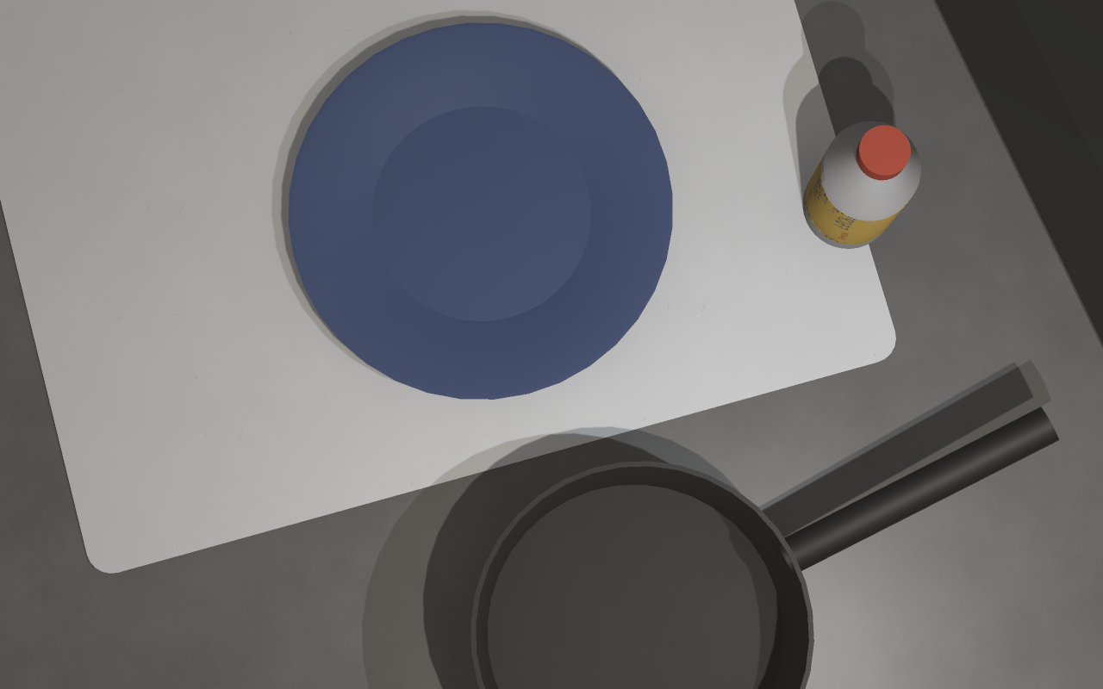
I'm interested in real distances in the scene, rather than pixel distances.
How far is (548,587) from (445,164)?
28.5 centimetres

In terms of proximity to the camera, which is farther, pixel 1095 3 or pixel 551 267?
pixel 1095 3

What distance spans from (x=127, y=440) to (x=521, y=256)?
0.28 m

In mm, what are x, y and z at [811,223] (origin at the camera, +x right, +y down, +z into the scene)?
(169, -79, 1306)

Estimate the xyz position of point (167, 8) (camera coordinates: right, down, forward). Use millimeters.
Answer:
(-256, -224, 1339)

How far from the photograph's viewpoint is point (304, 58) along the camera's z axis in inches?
52.53

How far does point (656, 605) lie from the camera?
50.44 inches

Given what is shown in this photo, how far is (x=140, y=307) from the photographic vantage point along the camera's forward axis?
1311mm

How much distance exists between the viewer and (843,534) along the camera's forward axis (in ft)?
3.84

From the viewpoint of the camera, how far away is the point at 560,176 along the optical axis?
131.9 cm

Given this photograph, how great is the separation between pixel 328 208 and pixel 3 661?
356mm

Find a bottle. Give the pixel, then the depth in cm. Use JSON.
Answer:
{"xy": [861, 184], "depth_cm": 119.2}

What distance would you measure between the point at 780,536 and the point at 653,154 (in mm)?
278

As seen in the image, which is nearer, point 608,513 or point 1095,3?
point 608,513

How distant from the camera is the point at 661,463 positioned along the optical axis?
1.18m

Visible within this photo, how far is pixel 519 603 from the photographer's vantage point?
1281 millimetres

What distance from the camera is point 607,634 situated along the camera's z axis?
127.9 cm
